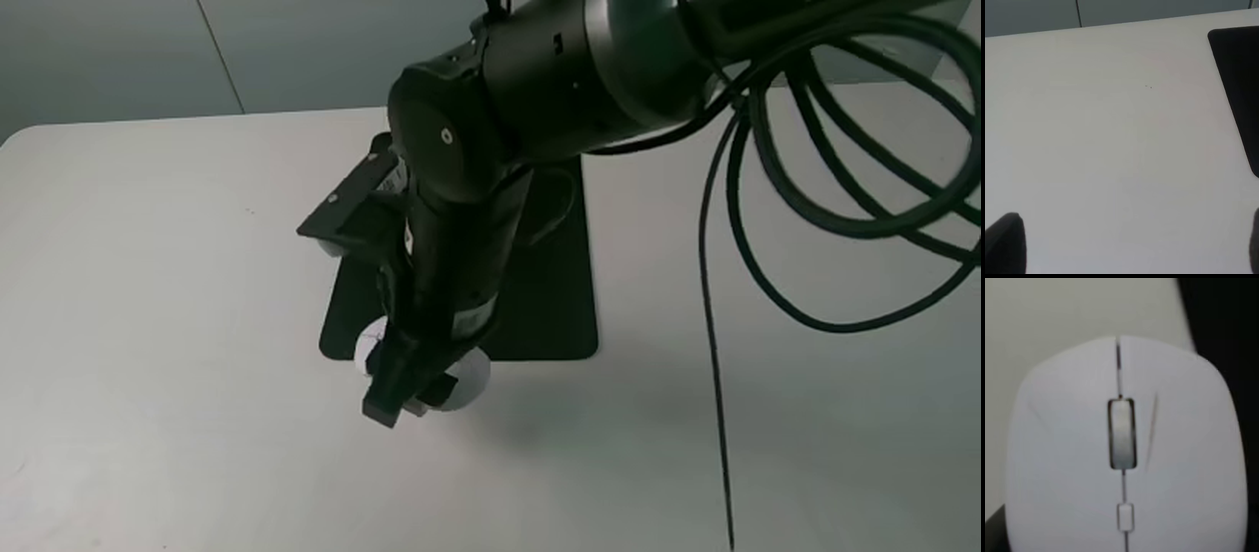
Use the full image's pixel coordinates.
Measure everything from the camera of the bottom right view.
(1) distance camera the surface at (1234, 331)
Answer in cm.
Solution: Somewhere near 18.0 centimetres.
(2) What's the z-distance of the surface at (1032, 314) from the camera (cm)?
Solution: Estimated at 18.4 centimetres.
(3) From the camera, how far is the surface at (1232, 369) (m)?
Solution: 0.184 metres from the camera.
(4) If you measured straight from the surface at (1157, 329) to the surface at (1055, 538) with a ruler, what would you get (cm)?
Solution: The distance is about 11.7 centimetres.
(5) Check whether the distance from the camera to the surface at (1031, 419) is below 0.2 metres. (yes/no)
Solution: Yes.
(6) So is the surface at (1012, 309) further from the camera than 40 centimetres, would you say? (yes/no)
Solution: No.
